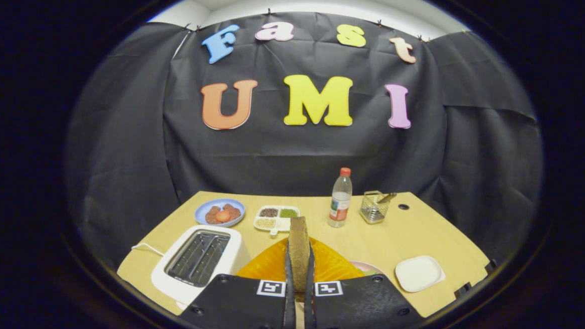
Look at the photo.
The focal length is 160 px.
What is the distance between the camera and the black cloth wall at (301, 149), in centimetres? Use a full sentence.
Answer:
The black cloth wall at (301, 149) has a depth from the camera of 82.6 centimetres.
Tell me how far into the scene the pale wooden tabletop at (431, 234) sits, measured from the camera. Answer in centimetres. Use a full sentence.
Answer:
The pale wooden tabletop at (431, 234) is at a depth of 34.9 centimetres.
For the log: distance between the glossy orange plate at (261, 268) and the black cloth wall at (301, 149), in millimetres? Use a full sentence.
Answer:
Between the glossy orange plate at (261, 268) and the black cloth wall at (301, 149), the distance is 763 millimetres.
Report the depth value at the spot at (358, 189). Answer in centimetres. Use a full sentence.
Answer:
In camera coordinates, the spot at (358, 189) has a depth of 88.0 centimetres.
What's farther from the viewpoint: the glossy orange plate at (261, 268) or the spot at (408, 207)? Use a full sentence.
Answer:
Comparing how far the glossy orange plate at (261, 268) and the spot at (408, 207) are from the camera, the farther is the spot at (408, 207).
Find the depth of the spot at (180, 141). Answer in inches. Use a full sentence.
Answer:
The depth of the spot at (180, 141) is 29.1 inches.
